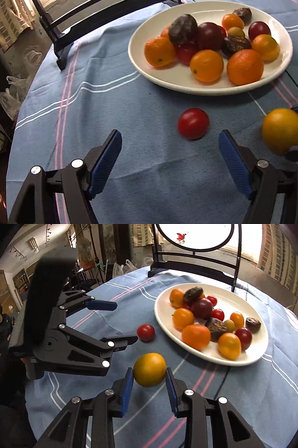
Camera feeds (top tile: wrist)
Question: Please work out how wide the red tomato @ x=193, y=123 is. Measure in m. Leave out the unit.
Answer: 0.031

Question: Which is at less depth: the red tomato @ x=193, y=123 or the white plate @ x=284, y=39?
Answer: red tomato

